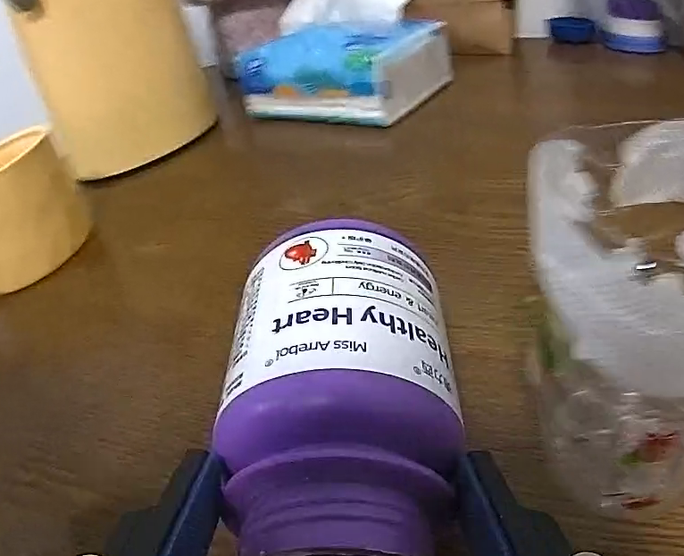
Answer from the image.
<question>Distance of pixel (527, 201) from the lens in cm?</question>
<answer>26.5</answer>
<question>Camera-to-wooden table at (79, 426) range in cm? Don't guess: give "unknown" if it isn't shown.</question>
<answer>20.4</answer>
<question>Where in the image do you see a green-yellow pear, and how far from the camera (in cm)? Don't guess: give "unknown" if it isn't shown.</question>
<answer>unknown</answer>
